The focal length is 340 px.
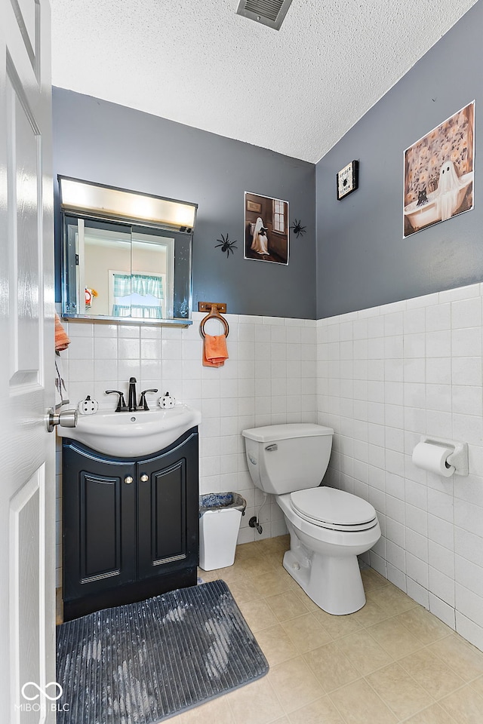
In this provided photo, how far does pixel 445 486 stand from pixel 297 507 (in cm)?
64

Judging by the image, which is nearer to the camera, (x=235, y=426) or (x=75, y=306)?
(x=75, y=306)

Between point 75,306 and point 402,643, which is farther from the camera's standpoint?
point 75,306

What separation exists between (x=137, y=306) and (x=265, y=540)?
1597 millimetres

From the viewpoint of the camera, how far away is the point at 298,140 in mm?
2129

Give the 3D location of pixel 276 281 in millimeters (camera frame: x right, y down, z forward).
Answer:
(228, -522, 2230)

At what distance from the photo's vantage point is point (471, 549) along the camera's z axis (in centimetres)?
134

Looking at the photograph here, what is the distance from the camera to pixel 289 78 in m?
1.67

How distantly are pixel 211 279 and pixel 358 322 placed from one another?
0.89m

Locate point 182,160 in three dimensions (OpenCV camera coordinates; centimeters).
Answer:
(-34, -117, 199)

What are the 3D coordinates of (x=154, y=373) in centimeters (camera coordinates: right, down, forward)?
(-47, 6, 187)

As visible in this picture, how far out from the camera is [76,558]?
57.4 inches

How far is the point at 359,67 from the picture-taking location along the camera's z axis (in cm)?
162

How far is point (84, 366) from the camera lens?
173 cm

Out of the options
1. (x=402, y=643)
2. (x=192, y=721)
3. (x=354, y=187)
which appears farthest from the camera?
(x=354, y=187)

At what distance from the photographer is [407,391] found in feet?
5.36

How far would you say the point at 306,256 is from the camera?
2338 millimetres

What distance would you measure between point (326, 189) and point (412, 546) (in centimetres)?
211

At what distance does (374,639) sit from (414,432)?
856 mm

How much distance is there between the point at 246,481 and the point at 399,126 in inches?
81.9

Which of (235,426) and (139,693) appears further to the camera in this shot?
(235,426)

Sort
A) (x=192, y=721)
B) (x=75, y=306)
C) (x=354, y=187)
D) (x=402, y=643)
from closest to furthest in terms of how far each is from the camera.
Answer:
(x=192, y=721)
(x=402, y=643)
(x=75, y=306)
(x=354, y=187)

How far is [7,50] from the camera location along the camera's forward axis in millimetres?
508
